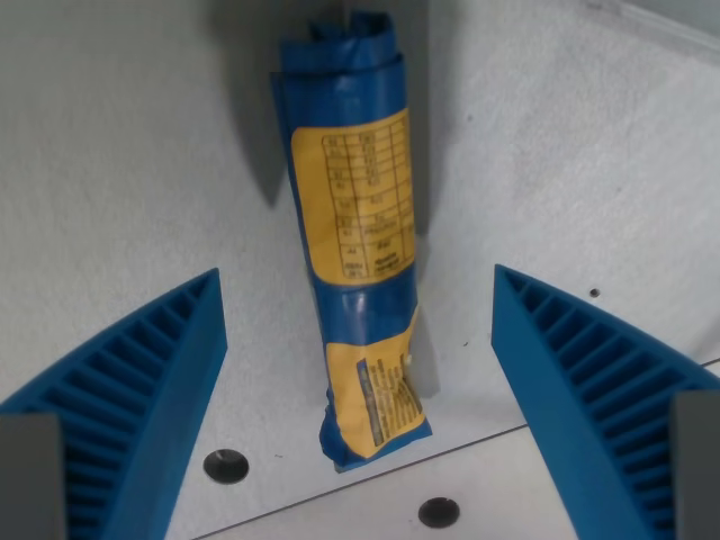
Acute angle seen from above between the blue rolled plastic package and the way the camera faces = 3°
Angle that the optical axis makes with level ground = 63°
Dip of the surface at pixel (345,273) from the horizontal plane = 22°
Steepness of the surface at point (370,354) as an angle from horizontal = 5°
